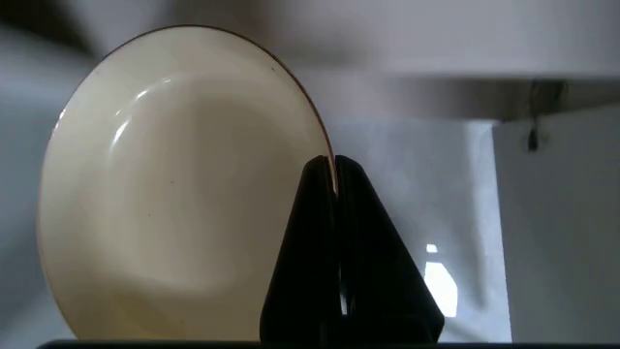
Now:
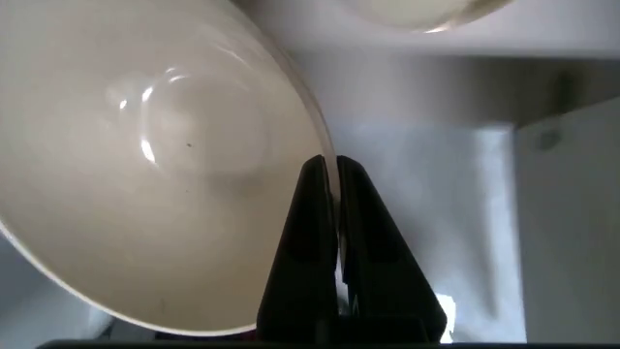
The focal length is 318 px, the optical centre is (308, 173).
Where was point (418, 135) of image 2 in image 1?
[404, 125]
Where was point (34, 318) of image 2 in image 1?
[32, 324]
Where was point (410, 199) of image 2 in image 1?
[397, 192]
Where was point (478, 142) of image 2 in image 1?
[467, 131]
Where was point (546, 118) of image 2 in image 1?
[532, 117]
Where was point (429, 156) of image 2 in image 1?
[416, 147]
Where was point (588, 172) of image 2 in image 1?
[571, 181]
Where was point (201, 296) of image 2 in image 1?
out of view
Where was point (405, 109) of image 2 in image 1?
[383, 107]
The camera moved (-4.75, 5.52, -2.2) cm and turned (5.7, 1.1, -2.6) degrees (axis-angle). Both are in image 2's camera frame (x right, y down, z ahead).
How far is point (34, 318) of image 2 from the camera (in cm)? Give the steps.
Match in image 1: (32, 324)
Lens distortion: small
Corrected for the turn = (32, 324) rotated by (-5.7, -1.1, 2.6) degrees = (-2, 354)
Parallax in x = -2 - 34 = -36 px
Pixels from centre = -2 - 308 = -310 px
Depth = (focal length * move right - pixels from centre * move ahead) / parallax = (318 * (-4.75) - (-310) * (-2.2)) / (-36) = (-1510.5 - 682) / (-36) = -2192.5 / (-36) = 60.9 cm
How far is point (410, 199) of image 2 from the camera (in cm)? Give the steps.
Match in image 1: (397, 192)
Lens distortion: small
Corrected for the turn = (397, 192) rotated by (-5.7, -1.1, 2.6) degrees = (390, 228)
Parallax in y = 228 - 199 = 29 px
Pixels from centre = 228 - 173 = 55 px
Depth = (focal length * move down - pixels from centre * move ahead) / parallax = (318 * 5.52 - 55 * (-2.2)) / 29 = (1755.36 - (-121)) / 29 = 1876.36 / 29 = 64.7 cm
